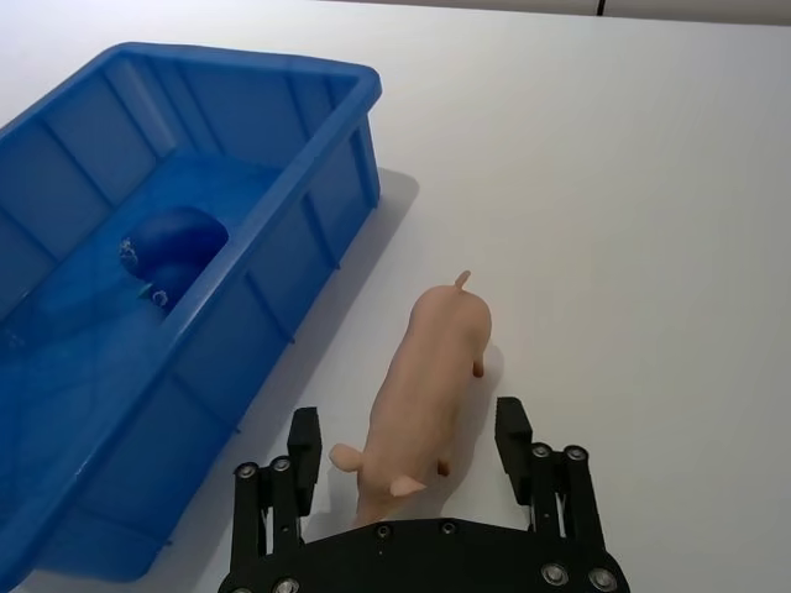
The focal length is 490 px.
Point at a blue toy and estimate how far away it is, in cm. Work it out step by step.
Pixel: (166, 252)
Opposite edges: (143, 279), (199, 210)
Apparent size = sqrt((199 - 143)**2 + (279 - 210)**2) = 89 px
Real size ~ 4.2 cm
Distance = focal length * real size / apparent size = 490 * 4.2 / 89 = 23.1 cm
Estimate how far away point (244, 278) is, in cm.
18.2
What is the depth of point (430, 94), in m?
0.34
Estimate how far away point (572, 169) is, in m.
0.28
